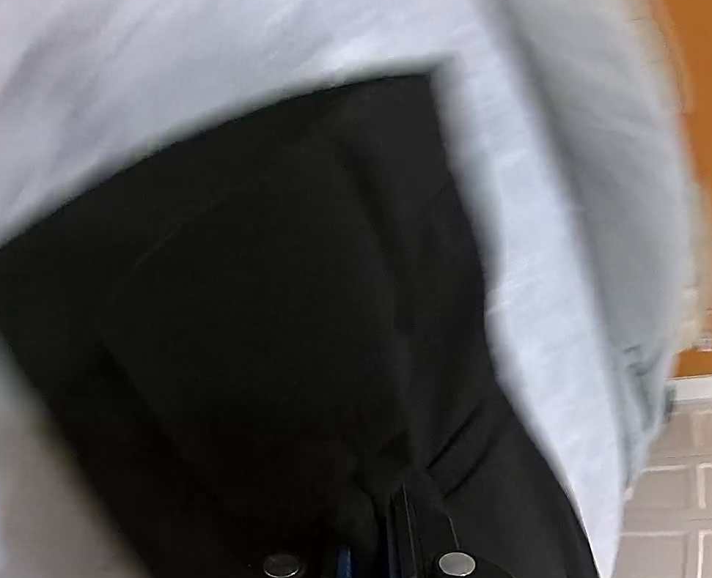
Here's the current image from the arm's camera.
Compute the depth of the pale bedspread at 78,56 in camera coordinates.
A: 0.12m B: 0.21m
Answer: A
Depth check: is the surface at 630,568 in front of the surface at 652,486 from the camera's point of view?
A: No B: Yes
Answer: B
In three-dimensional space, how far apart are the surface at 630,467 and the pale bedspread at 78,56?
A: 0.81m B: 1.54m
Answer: B
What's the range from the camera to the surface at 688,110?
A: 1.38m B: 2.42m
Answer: A
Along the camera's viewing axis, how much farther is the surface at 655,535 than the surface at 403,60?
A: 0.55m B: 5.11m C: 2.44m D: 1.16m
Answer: D
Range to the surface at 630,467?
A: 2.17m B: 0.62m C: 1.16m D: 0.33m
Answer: C
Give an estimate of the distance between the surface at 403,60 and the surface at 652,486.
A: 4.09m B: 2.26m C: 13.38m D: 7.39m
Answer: B
